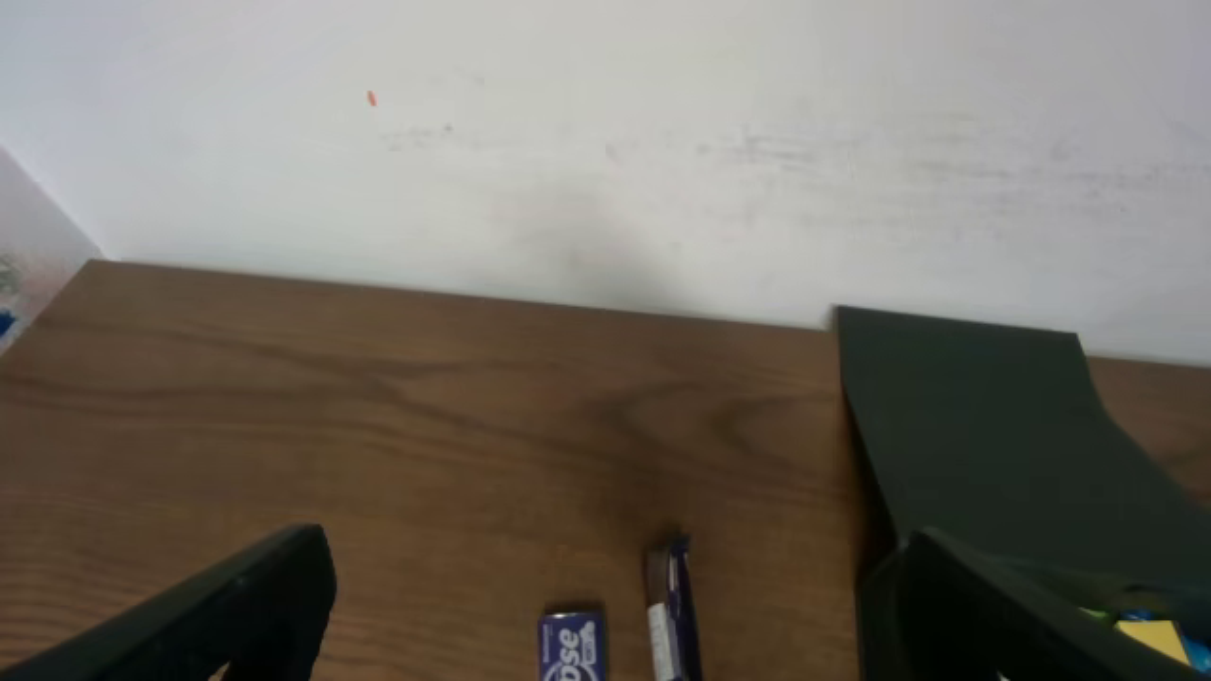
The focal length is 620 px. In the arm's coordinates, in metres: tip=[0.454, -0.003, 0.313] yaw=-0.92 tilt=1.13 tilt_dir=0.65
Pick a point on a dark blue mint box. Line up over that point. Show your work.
Dark blue mint box: pixel (570, 630)
Where the gripper would land: below the image
Offset right in the image ≈ -0.020 m
Offset up in the image ≈ 0.058 m
Image right, in the arm's axes = (cos(yaw), sin(yaw)) = (cos(-0.92), sin(-0.92)) = (0.606, -0.796)
Image up, in the arm's axes = (-sin(yaw), cos(yaw)) = (0.796, 0.606)
Move = offset right × image right + offset up × image up = -0.020 × (0.606, -0.796) + 0.058 × (0.796, 0.606) = (0.034, 0.051) m
Goal = tip + move = (0.454, -0.003) + (0.034, 0.051) = (0.488, 0.048) m
Length of the move = √(0.034² + 0.051²) = 0.061 m
Lined up before the move (within 0.02 m)? 0.061 ≥ 0.02, so no
